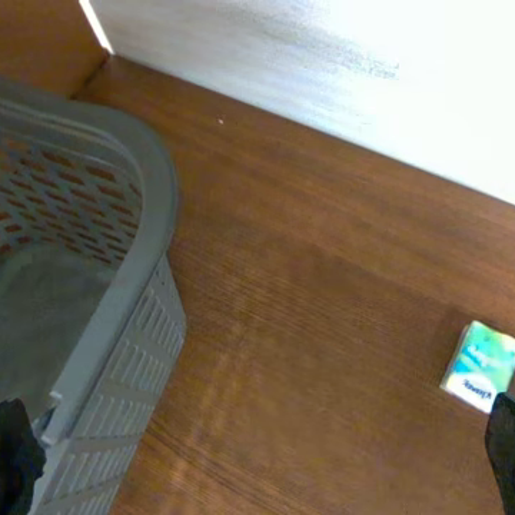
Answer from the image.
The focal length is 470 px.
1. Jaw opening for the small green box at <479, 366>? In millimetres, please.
Somewhere near 57 mm.
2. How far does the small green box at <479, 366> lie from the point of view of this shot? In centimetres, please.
Its depth is about 45.4 cm.
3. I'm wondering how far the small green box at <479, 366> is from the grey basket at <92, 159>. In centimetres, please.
About 39.6 cm, straight-line.
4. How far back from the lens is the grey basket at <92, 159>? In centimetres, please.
Approximately 29.3 cm.
